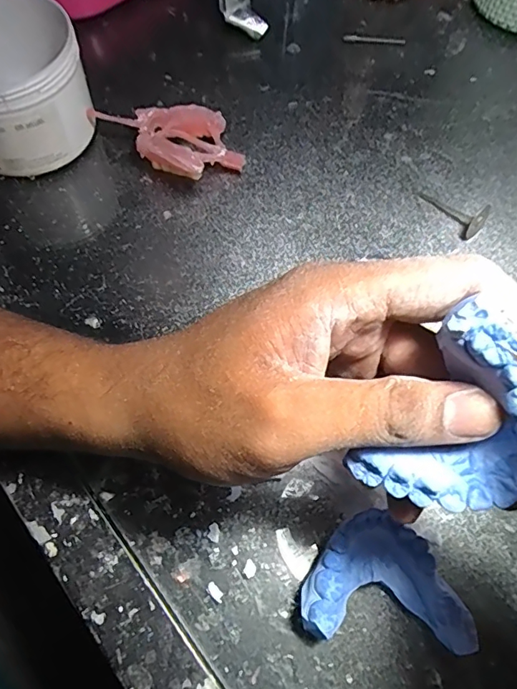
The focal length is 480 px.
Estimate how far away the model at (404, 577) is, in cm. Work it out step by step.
Endpoints: (299, 617), (472, 617)
True size ≈ 7.7 cm
Size in the image = 472 - 299 = 173 px
Depth = focal length × true size / size in the image = 480 × 7.7 / 173 = 21.4 cm
